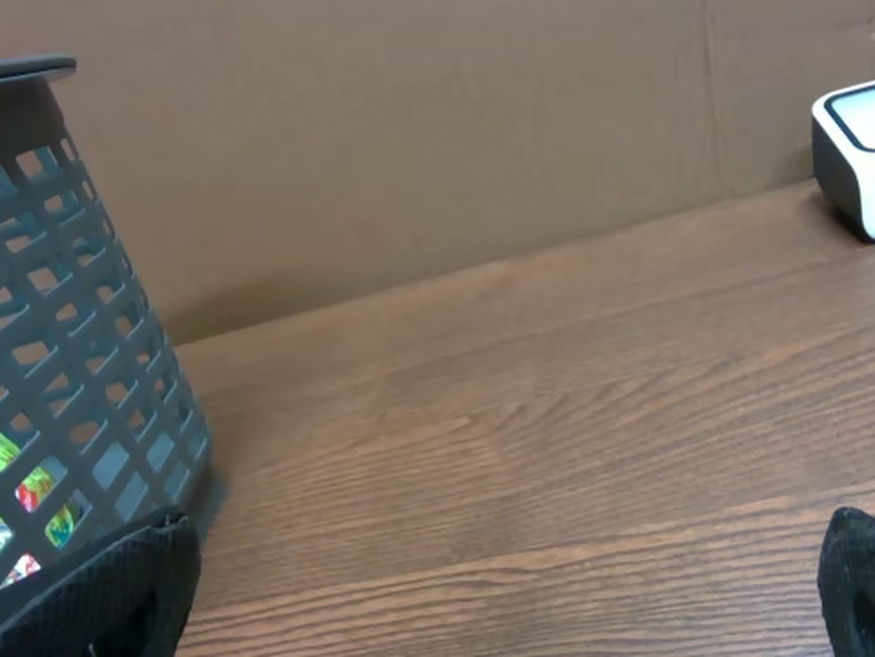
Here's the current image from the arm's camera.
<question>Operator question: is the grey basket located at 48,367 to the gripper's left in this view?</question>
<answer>yes</answer>
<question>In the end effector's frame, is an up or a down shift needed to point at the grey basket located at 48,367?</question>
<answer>down</answer>
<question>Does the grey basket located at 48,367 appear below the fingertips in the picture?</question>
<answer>no</answer>
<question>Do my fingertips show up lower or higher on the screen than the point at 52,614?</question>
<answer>higher</answer>
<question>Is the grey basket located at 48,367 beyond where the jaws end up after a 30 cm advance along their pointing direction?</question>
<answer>no</answer>
